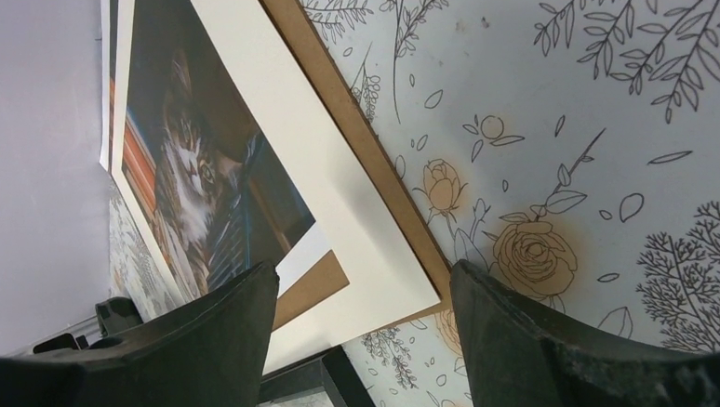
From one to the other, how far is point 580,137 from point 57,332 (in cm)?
115.4

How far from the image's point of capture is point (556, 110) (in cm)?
11.1

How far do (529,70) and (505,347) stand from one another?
0.248 feet

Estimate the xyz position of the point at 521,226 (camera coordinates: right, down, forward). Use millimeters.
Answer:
(52, 7, 128)

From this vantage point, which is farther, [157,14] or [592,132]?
[157,14]

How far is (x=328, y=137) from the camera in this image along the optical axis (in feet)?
0.598

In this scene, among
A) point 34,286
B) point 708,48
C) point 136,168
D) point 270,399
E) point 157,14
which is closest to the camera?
point 708,48

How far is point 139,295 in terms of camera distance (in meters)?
0.652

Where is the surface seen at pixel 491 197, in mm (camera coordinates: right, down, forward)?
(44, -2, 133)

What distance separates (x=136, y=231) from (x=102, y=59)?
8.64 inches

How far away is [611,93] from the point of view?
0.328 feet

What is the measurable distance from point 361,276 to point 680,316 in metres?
0.125

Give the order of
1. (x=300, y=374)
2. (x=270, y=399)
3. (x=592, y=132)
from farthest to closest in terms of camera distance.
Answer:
(x=270, y=399) → (x=300, y=374) → (x=592, y=132)

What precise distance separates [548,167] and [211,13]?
20.0 centimetres

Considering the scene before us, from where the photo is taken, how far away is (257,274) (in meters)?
0.120

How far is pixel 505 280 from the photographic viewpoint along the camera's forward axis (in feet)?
0.453

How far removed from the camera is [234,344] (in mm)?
98

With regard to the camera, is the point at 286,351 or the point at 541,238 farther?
the point at 286,351

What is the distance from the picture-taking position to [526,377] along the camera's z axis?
75mm

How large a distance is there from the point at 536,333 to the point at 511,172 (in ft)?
0.205

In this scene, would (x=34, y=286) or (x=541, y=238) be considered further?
(x=34, y=286)

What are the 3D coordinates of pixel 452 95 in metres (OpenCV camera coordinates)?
(0.030, -0.036, 0.133)

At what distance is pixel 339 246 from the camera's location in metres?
0.201
